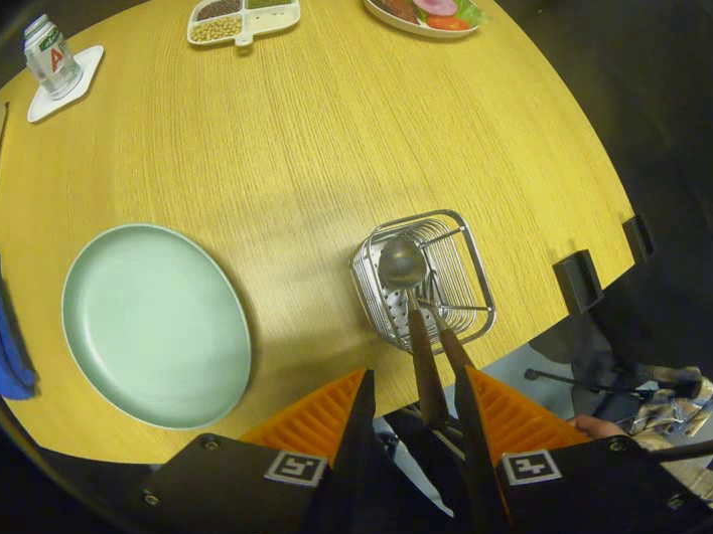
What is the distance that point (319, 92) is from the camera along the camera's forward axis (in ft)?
1.079

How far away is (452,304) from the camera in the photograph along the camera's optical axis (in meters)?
0.306

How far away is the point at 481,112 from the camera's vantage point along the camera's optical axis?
1.184 ft

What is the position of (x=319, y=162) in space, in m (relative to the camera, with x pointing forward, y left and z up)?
(0.317, 0.041, 0.121)

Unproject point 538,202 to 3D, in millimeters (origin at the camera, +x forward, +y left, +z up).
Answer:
(357, -228, 92)

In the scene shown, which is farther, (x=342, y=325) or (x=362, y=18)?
(x=362, y=18)

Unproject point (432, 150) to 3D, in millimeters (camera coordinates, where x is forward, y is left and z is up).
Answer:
(340, -83, 152)

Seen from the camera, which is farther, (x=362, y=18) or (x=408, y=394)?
(x=362, y=18)

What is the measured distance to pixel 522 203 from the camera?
0.352m

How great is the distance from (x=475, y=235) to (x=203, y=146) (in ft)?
1.048

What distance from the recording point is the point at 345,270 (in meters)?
0.307

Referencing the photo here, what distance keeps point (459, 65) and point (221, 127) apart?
1.137ft

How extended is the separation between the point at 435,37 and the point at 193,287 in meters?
0.512

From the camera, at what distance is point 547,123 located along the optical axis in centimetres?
38.1

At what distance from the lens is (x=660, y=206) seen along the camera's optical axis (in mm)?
550

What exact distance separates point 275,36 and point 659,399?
1.688m

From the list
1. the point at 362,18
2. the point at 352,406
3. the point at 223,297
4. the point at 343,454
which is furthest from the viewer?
the point at 362,18

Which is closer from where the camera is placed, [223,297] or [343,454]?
[343,454]

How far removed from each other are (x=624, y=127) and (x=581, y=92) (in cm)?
15.9

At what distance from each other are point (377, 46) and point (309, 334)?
429 mm

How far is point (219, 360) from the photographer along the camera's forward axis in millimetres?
265

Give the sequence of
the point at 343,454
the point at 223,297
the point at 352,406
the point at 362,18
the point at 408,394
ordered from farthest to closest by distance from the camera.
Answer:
the point at 362,18 → the point at 408,394 → the point at 223,297 → the point at 352,406 → the point at 343,454

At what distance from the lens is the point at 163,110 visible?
11.47 inches
